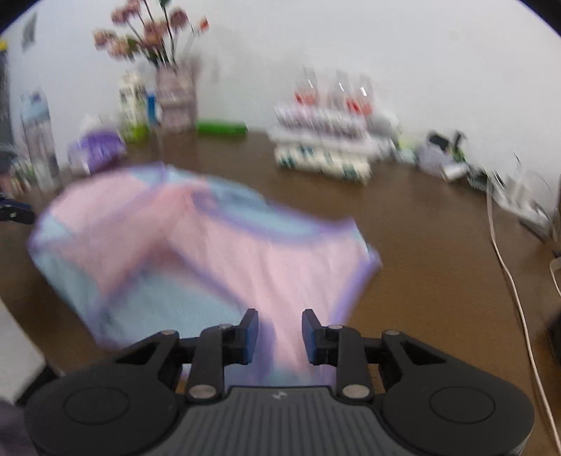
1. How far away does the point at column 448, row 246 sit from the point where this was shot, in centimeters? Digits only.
32.6
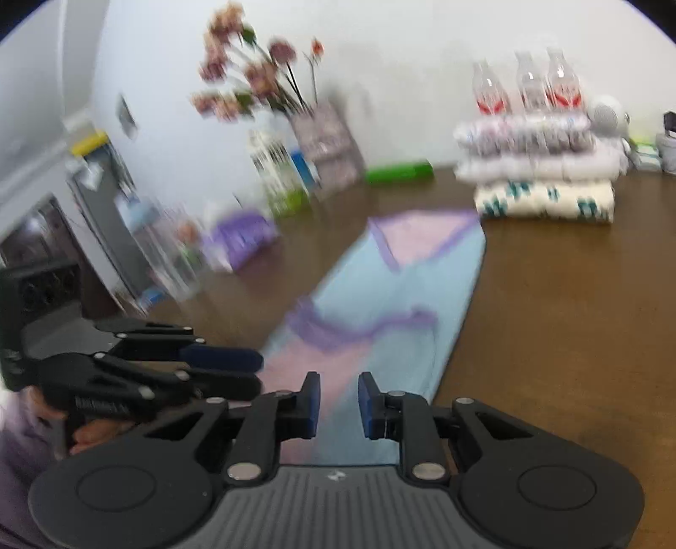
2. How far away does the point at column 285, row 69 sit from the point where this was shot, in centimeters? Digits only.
58.2
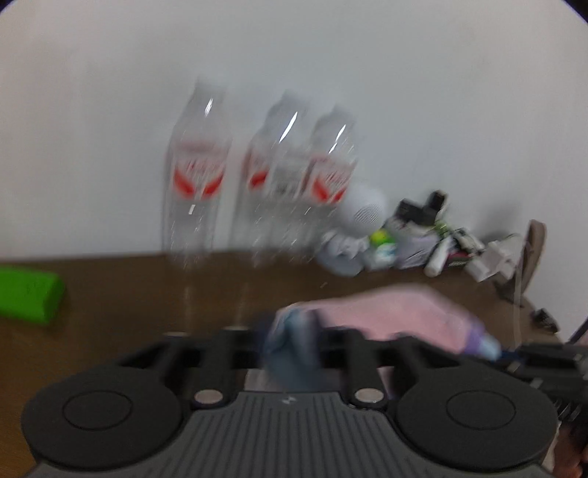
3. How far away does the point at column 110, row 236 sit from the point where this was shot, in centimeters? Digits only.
31.1
